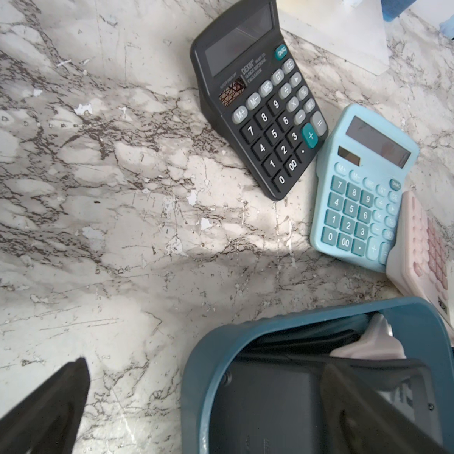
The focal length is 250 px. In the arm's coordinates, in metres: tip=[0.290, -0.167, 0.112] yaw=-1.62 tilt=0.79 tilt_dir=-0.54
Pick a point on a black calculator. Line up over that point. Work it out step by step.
Black calculator: at (260, 108)
Spot straight below the gripper: (144, 333)
Offset right in the picture ≈ 0.089 m
Offset up in the picture ≈ 0.181 m
Picture right, in the arm's axes = (cos(yaw), sin(yaw)) = (cos(-1.62), sin(-1.62)) = (-0.049, -0.999)
Picture up, in the arm's axes = (-sin(yaw), cos(yaw)) = (0.999, -0.049)
Move = offset right * picture right + offset up * picture up = 0.089 * (-0.049, -0.999) + 0.181 * (0.999, -0.049) = (0.176, -0.098) m
New position = tip + move = (0.290, -0.167) + (0.176, -0.098) = (0.466, -0.265) m
Length of the move = sqrt(0.176^2 + (-0.098)^2) = 0.201 m
Lined up to begin with (within 0.02 m)? 0.201 >= 0.02, so no
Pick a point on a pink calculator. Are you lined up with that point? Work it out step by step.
Pink calculator: at (416, 270)
Spot straight below the gripper: (144, 333)
Offset right in the picture ≈ 0.264 m
Offset up in the picture ≈ 0.048 m
Picture right, in the arm's axes = (cos(yaw), sin(yaw)) = (cos(-1.62), sin(-1.62)) = (-0.049, -0.999)
Picture up, in the arm's axes = (-sin(yaw), cos(yaw)) = (0.999, -0.049)
Move = offset right * picture right + offset up * picture up = 0.264 * (-0.049, -0.999) + 0.048 * (0.999, -0.049) = (0.035, -0.266) m
New position = tip + move = (0.290, -0.167) + (0.035, -0.266) = (0.325, -0.433) m
Length of the move = sqrt(0.035^2 + (-0.266)^2) = 0.268 m
Lined up (within 0.02 m)? 0.268 >= 0.02, so no
